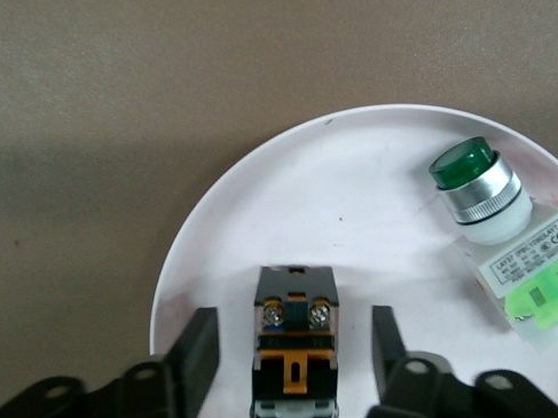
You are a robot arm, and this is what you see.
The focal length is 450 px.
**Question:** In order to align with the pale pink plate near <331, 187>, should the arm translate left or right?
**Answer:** right

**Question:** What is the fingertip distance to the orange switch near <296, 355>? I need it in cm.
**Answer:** 1.5 cm

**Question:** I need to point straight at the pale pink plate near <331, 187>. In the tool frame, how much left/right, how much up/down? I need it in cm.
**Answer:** right by 1.4 cm, then up by 5.1 cm

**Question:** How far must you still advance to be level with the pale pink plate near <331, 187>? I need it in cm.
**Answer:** 1.6 cm

